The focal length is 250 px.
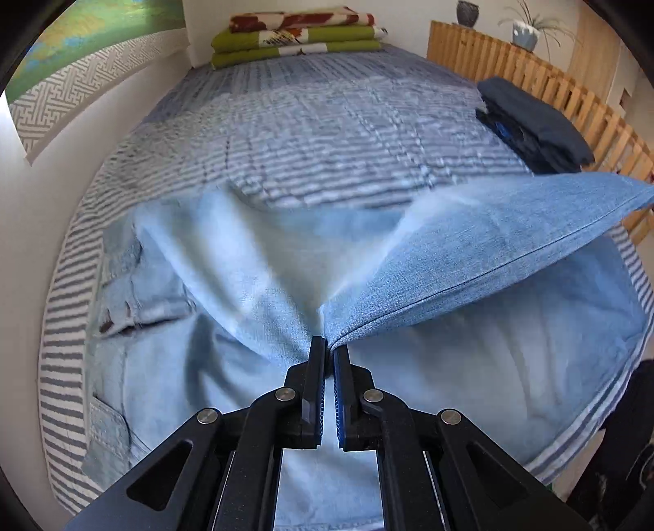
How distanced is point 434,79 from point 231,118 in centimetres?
79.5

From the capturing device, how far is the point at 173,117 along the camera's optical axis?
22.68 inches

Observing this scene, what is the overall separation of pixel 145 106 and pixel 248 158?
81.1cm

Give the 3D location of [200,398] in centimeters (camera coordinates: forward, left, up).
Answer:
(17.2, 10.6, -10.0)

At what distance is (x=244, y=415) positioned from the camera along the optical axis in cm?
6.7

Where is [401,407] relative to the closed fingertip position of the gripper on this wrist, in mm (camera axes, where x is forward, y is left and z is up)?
(-65, -22, -3)

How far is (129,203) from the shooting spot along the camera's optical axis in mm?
370

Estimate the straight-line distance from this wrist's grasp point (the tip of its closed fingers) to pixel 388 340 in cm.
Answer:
12.8

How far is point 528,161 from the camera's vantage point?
1.235 ft

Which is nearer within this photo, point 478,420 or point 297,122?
point 478,420

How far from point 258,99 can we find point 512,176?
2.157ft

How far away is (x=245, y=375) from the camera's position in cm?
17.5

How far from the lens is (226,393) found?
17.2 cm

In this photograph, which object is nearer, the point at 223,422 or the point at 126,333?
the point at 223,422

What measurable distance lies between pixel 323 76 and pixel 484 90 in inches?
20.53

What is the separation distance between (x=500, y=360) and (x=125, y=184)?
2.441 feet

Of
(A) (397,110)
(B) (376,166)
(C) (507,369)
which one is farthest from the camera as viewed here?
(A) (397,110)

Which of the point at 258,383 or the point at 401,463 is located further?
the point at 258,383

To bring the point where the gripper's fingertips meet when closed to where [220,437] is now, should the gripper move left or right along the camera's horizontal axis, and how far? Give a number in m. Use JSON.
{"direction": "left", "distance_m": 0.031}

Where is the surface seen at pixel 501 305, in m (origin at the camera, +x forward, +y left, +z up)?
(0.247, -0.208, -0.033)

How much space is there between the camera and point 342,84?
59.2 centimetres

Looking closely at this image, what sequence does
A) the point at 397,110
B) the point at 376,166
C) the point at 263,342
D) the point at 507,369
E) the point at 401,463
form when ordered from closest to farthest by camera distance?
the point at 401,463 < the point at 263,342 < the point at 507,369 < the point at 376,166 < the point at 397,110

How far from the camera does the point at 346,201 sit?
32.7 cm

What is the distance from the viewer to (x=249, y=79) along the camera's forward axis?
69.8cm

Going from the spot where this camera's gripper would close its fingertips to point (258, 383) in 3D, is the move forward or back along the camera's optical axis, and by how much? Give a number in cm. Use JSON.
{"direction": "forward", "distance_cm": 4.0}

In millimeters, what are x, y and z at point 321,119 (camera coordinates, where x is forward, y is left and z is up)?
(458, 14, 340)

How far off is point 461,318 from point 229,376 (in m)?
0.236
